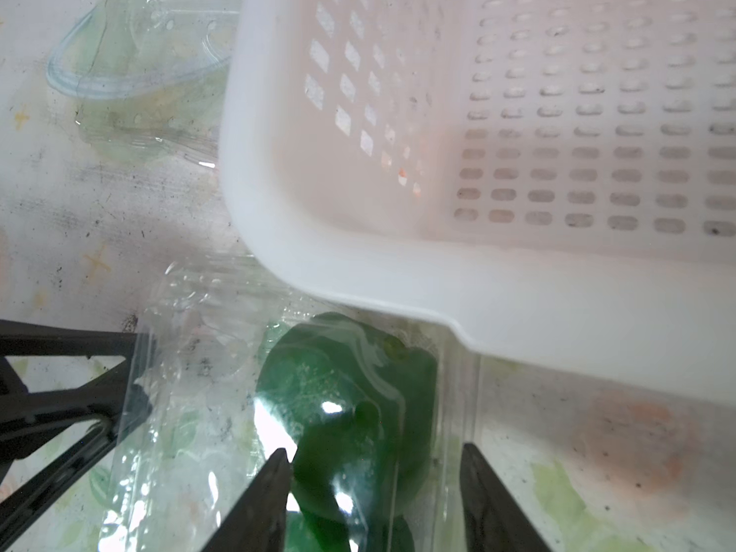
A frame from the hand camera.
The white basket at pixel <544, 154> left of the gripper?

no

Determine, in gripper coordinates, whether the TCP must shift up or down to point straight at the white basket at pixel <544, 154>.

The gripper should go up.

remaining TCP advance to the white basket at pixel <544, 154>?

About 9.7 centimeters along the axis.

